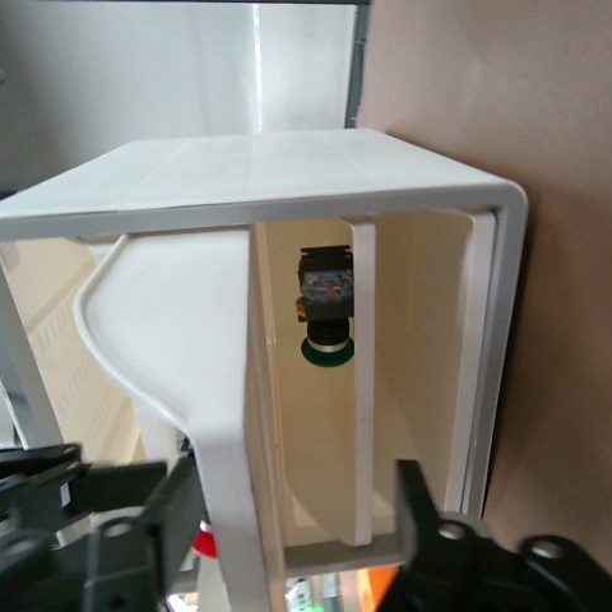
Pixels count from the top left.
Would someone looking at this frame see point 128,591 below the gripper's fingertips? Yes.
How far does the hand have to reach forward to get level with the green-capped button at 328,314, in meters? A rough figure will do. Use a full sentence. Along the tool axis, the green-capped button at 328,314 sits beyond the tool tip by 0.16 meters.
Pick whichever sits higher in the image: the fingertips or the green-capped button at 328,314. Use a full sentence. In the image, the green-capped button at 328,314 appears higher than the fingertips.
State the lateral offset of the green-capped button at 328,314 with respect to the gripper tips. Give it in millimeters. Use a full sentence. The lateral offset of the green-capped button at 328,314 from the gripper fingertips is 10 millimeters to the right.
